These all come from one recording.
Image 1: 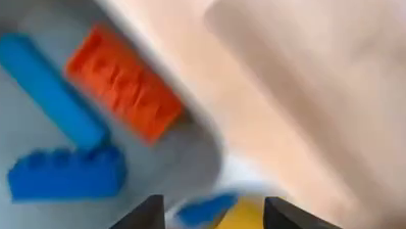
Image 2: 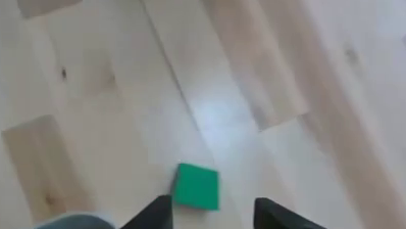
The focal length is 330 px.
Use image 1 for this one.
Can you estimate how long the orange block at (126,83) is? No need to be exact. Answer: Approx. 7 centimetres
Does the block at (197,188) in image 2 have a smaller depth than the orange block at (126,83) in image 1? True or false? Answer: False
